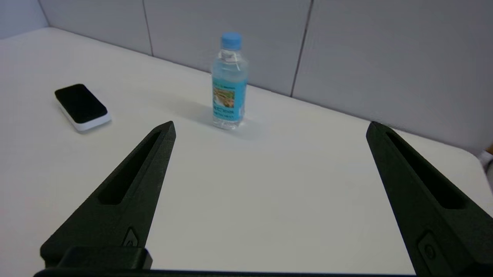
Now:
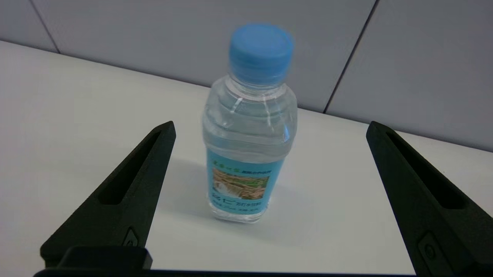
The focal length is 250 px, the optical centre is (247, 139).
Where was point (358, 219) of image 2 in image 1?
[291, 141]
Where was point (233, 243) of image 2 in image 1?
[221, 138]
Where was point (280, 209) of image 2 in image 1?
[249, 130]
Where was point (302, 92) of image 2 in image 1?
[281, 82]
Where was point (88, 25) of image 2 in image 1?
[171, 39]
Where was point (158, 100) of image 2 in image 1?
[199, 80]
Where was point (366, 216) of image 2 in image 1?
[296, 141]
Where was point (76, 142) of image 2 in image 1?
[155, 92]
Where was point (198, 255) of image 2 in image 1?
[203, 138]
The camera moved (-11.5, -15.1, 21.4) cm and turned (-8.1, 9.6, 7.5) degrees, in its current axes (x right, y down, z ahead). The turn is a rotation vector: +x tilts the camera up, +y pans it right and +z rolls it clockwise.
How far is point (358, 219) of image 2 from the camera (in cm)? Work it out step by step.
Same point in image 1: (291, 141)
Lens distortion: small
With the camera's turn undone = (291, 141) rotated by (8.1, -9.6, -7.5) degrees = (247, 103)
Disparity in y = 103 - 219 = -116 px
Pixels from centre = 103 - 139 = -36 px
Depth = (focal length × move down - pixels from centre × move ahead) / disparity = (250 × (-15.1) - (-36) × 21.4) / (-116) = (-3775 - (-770.4)) / (-116) = -3004.6 / (-116) = 25.9 cm
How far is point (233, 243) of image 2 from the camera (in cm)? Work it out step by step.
Same point in image 1: (221, 138)
Lens distortion: small
With the camera's turn undone = (221, 138) rotated by (8.1, -9.6, -7.5) degrees = (175, 108)
Disparity in y = 108 - 243 = -135 px
Pixels from centre = 108 - 139 = -31 px
Depth = (focal length × move down - pixels from centre × move ahead) / disparity = (250 × (-15.1) - (-31) × 21.4) / (-135) = (-3775 - (-663.4)) / (-135) = -3111.6 / (-135) = 23.0 cm
